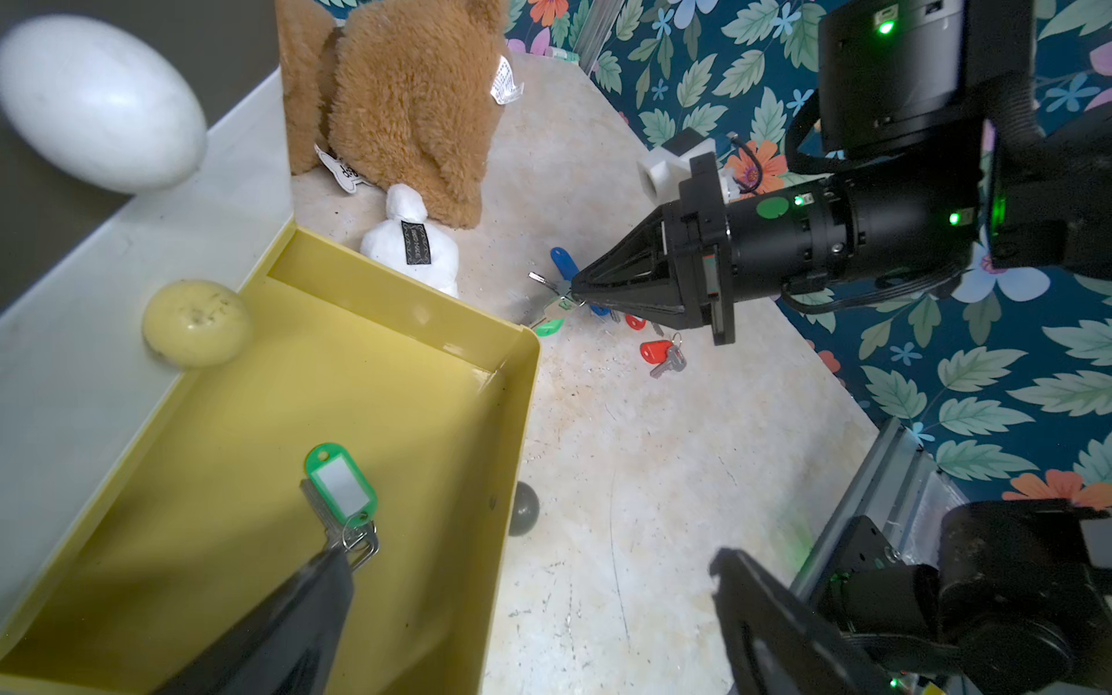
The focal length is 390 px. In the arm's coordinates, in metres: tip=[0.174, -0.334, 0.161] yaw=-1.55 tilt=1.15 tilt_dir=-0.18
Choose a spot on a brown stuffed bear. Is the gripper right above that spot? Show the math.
Brown stuffed bear: pixel (410, 103)
Going straight down, the gripper lands at: (425, 615)
Error right in the picture ≈ -0.074 m
Error up in the picture ≈ 0.284 m
Picture right, in the arm's axes = (cos(yaw), sin(yaw)) = (cos(-1.55), sin(-1.55)) = (0.021, -1.000)
Picture up, in the arm's axes = (-sin(yaw), cos(yaw)) = (1.000, 0.021)
Move = error right × picture right + error up × picture up = -0.074 × (0.021, -1.000) + 0.284 × (1.000, 0.021) = (0.282, 0.080) m
New position = tip + move = (0.174, -0.334) + (0.282, 0.080) = (0.456, -0.254) m
Length of the move = √(0.282² + 0.080²) = 0.293 m
Lined up (within 0.02 m)? 0.293 ≥ 0.02, so no
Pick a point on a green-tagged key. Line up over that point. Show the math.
Green-tagged key: pixel (341, 489)
Going straight down, the gripper lands at: (425, 615)
Error right in the picture ≈ -0.055 m
Error up in the picture ≈ 0.053 m
Picture right, in the arm's axes = (cos(yaw), sin(yaw)) = (cos(-1.55), sin(-1.55)) = (0.021, -1.000)
Picture up, in the arm's axes = (-sin(yaw), cos(yaw)) = (1.000, 0.021)
Move = error right × picture right + error up × picture up = -0.055 × (0.021, -1.000) + 0.053 × (1.000, 0.021) = (0.052, 0.056) m
New position = tip + move = (0.174, -0.334) + (0.052, 0.056) = (0.226, -0.278) m
Length of the move = √(0.052² + 0.056²) = 0.076 m
Lined up to begin with (within 0.02 m)? 0.076 ≥ 0.02, so no
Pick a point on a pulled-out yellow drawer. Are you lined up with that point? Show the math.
Pulled-out yellow drawer: pixel (517, 420)
Going straight down, the gripper lands at: (425, 615)
Error right in the picture ≈ 0.032 m
Error up in the picture ≈ 0.092 m
Picture right, in the arm's axes = (cos(yaw), sin(yaw)) = (cos(-1.55), sin(-1.55)) = (0.021, -1.000)
Picture up, in the arm's axes = (-sin(yaw), cos(yaw)) = (1.000, 0.021)
Move = error right × picture right + error up × picture up = 0.032 × (0.021, -1.000) + 0.092 × (1.000, 0.021) = (0.093, -0.030) m
New position = tip + move = (0.174, -0.334) + (0.093, -0.030) = (0.267, -0.364) m
Length of the move = √(0.093² + (-0.030)²) = 0.098 m
Lined up (within 0.02 m)? 0.098 ≥ 0.02, so no
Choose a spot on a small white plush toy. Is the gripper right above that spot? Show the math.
Small white plush toy: pixel (415, 253)
Going straight down, the gripper lands at: (425, 615)
Error right in the picture ≈ -0.048 m
Error up in the picture ≈ 0.198 m
Picture right, in the arm's axes = (cos(yaw), sin(yaw)) = (cos(-1.55), sin(-1.55)) = (0.021, -1.000)
Picture up, in the arm's axes = (-sin(yaw), cos(yaw)) = (1.000, 0.021)
Move = error right × picture right + error up × picture up = -0.048 × (0.021, -1.000) + 0.198 × (1.000, 0.021) = (0.197, 0.052) m
New position = tip + move = (0.174, -0.334) + (0.197, 0.052) = (0.371, -0.282) m
Length of the move = √(0.197² + 0.052²) = 0.204 m
Lined up (within 0.02 m)? 0.204 ≥ 0.02, so no
